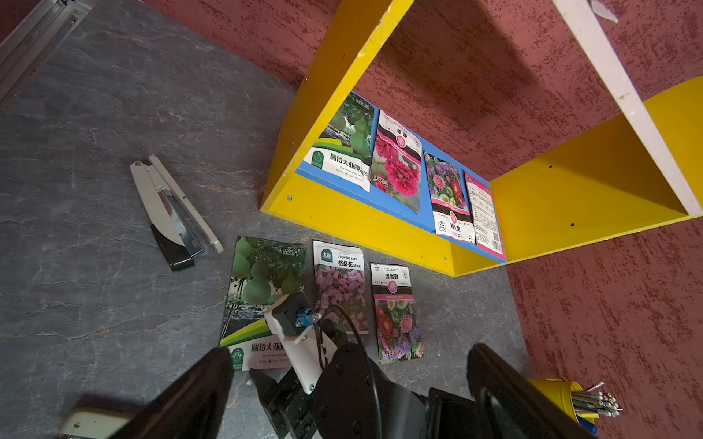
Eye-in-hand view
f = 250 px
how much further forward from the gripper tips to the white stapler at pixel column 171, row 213 Something like 9.0 in.
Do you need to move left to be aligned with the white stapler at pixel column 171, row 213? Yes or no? Yes.
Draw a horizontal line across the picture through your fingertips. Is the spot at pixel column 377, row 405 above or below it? In the picture, the spot at pixel column 377, row 405 is below the fingertips.
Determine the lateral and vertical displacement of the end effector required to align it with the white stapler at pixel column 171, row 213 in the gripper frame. Move 9.2 in left and 2.1 in down.
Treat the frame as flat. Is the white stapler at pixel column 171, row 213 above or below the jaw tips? The white stapler at pixel column 171, row 213 appears above the jaw tips in the frame.
